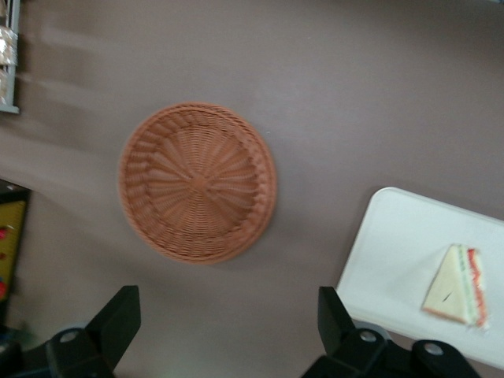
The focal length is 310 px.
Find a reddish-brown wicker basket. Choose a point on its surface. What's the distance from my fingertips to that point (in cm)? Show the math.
Where the fingertips would meet: at (231, 290), depth: about 16.3 cm
Reddish-brown wicker basket: at (198, 176), depth: about 58.7 cm
Forward = object depth - fingertip depth = 58.7 - 16.3 = 42.4 cm
Right of the fingertips: about -9.4 cm
Down from the fingertips: about -8.4 cm
Distance = sqrt(forward^2 + right^2 + down^2) = sqrt(42.4^2 + (-9.4)^2 + (-8.4)^2) = 44.2 cm
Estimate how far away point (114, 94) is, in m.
0.600
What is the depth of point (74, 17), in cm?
58.9
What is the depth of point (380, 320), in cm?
59.9
